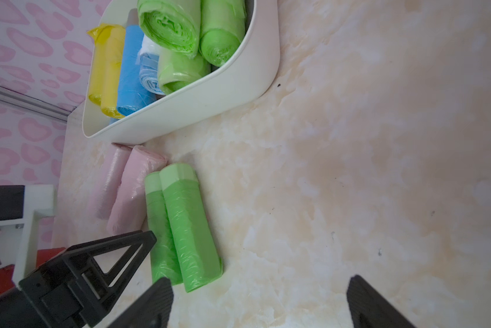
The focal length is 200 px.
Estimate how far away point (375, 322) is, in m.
0.073
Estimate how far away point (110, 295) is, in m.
0.192
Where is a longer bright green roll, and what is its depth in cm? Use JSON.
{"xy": [169, 18], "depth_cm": 17.8}
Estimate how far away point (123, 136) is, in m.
0.327
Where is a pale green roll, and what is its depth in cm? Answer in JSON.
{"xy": [179, 70], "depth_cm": 20.8}
